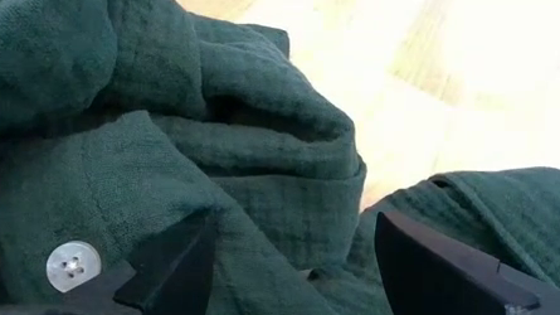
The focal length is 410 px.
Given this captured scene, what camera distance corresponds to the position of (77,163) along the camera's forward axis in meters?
0.10

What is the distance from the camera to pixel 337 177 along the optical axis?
0.14 metres

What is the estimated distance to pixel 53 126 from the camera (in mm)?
108

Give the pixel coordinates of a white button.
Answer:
(73, 266)

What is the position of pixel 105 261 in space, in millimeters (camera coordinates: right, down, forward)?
(-40, 24, 89)

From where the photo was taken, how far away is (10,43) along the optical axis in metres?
0.08

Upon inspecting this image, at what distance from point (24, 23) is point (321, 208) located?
95 mm

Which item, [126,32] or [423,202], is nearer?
[126,32]

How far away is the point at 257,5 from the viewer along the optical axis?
27.6 centimetres

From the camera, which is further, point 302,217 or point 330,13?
point 330,13

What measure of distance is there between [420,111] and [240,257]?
185mm

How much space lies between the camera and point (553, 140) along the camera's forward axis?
0.869ft

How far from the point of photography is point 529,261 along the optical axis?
6.50 inches

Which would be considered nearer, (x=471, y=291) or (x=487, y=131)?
(x=471, y=291)

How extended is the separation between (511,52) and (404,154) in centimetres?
15.2

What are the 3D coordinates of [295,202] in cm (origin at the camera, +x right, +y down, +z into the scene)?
(0.4, 1.4, 13.0)

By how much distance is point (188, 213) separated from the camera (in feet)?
0.32

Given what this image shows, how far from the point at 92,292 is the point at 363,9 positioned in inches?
11.25
